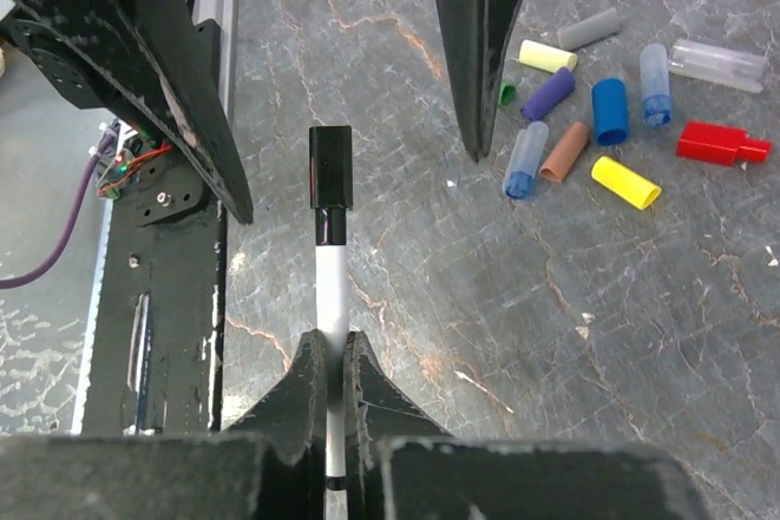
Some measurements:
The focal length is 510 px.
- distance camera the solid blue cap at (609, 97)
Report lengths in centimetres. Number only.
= 25.2
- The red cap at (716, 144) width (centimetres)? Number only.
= 1.7
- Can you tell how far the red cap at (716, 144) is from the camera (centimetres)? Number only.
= 22.5
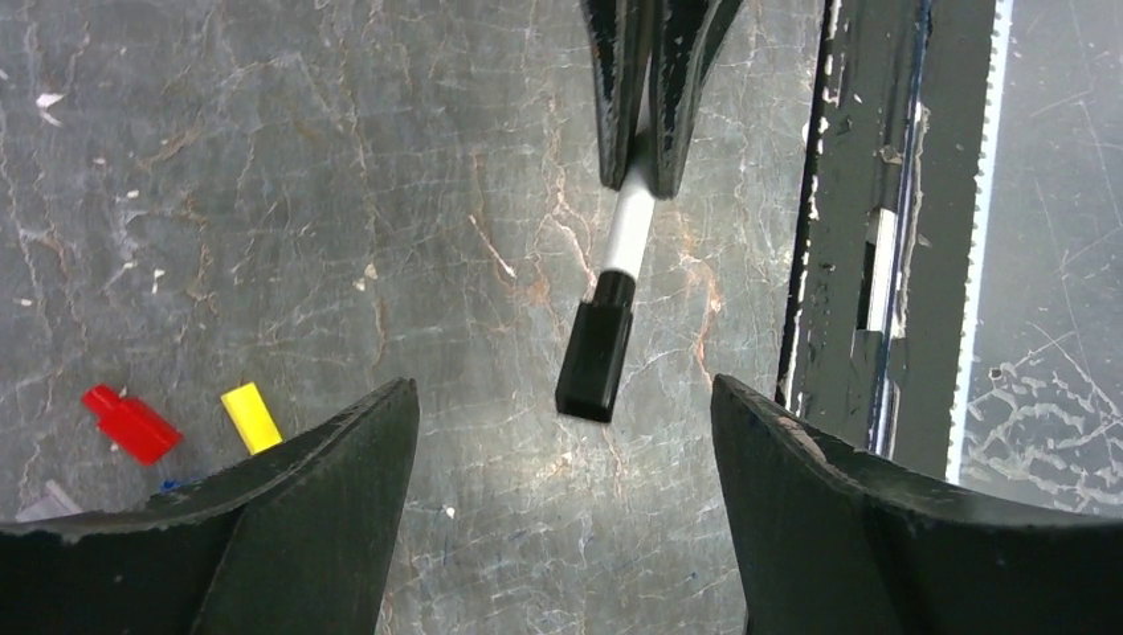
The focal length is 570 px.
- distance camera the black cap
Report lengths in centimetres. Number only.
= 11.4
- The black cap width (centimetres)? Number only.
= 1.1
